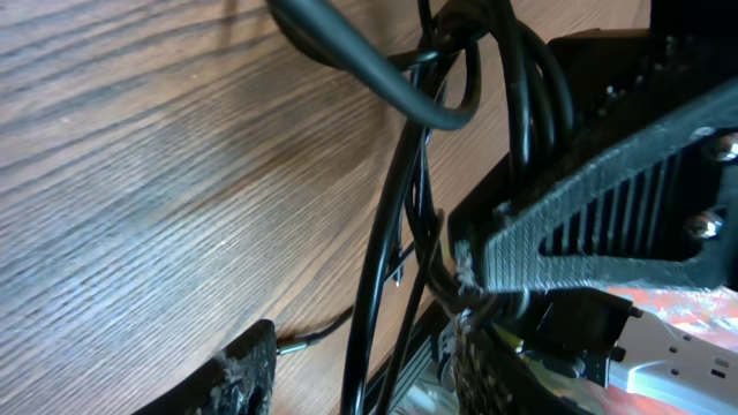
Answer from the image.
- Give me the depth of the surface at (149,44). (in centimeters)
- I'd estimate 11.6 centimeters.
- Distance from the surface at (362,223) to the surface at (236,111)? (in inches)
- Approximately 4.7 inches.
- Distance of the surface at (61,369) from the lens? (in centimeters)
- I'd estimate 13.5 centimeters.
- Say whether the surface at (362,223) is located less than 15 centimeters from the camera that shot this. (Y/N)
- N
